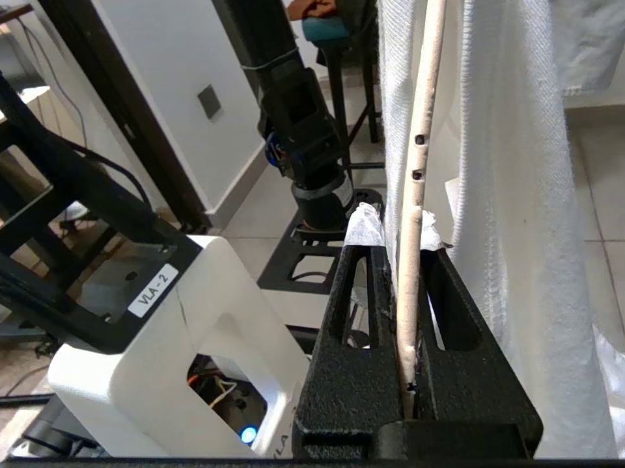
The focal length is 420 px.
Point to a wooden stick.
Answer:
(416,162)

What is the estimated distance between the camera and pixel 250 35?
463 mm

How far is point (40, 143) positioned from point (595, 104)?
161.1 cm

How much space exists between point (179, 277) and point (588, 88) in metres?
0.955

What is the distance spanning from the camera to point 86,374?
0.273 metres

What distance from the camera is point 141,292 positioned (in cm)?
29.1

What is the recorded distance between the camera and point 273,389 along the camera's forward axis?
43.2cm

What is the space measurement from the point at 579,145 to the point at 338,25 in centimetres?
90.0

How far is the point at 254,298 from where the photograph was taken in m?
0.384

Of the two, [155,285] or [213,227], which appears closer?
[155,285]

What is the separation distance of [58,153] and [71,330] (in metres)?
0.119

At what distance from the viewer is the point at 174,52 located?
1404 mm

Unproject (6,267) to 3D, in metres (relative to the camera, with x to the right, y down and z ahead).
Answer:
(-0.171, 0.019, 0.253)

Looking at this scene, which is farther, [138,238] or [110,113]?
[110,113]

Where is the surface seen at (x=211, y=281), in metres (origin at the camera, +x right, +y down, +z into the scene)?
(-0.077, 0.037, 0.335)

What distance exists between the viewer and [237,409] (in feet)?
1.644

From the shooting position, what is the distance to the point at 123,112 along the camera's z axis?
4.303 ft

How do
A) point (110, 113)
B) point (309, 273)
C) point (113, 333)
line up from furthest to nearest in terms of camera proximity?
point (110, 113)
point (309, 273)
point (113, 333)
